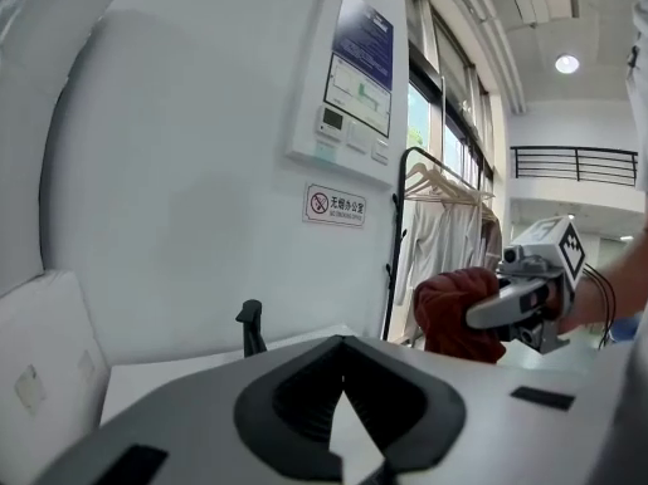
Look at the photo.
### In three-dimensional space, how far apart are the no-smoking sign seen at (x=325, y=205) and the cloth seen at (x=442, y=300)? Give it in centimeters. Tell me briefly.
Around 47.2 cm.

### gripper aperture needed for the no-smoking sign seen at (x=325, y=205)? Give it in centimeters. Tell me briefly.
Around 11.5 cm, I'd say.

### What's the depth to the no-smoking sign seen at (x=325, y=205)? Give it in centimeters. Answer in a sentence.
The camera is 58.3 cm from the no-smoking sign seen at (x=325, y=205).

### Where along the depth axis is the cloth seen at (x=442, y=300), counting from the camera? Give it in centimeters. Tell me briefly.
17.1 cm, roughly.

